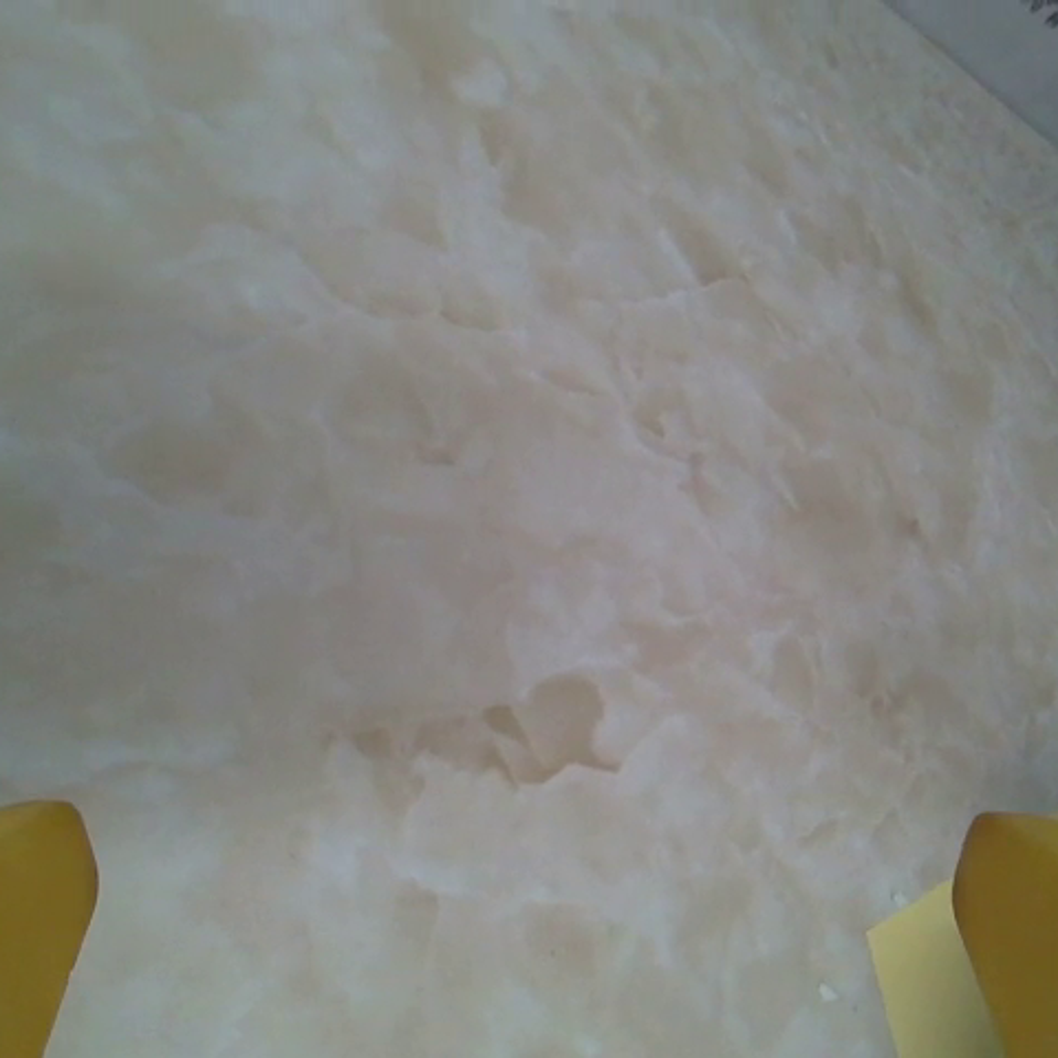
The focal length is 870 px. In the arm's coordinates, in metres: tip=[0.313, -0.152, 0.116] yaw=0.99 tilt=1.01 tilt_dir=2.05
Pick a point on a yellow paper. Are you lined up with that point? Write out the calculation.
Yellow paper: at (935, 1003)
Where the gripper would land if lowered vertically: (199, 860)
Gap right in the picture ≈ 0.255 m
Gap up in the picture ≈ -0.043 m
Picture right, in the arm's axes = (cos(yaw), sin(yaw)) = (cos(0.99), sin(0.99)) = (0.549, 0.836)
Picture up, in the arm's axes = (-sin(yaw), cos(yaw)) = (-0.836, 0.549)
Move = gap right · picture right + gap up · picture up = 0.255 · (0.549, 0.836) + (-0.043) · (-0.836, 0.549) = (0.176, 0.190) m
Target = tip + move = (0.313, -0.152) + (0.176, 0.190) = (0.489, 0.038) m
Length of the move = √(0.176² + 0.190²) = 0.259 m
Lined up (within 0.02 m)? 0.259 ≥ 0.02, so no
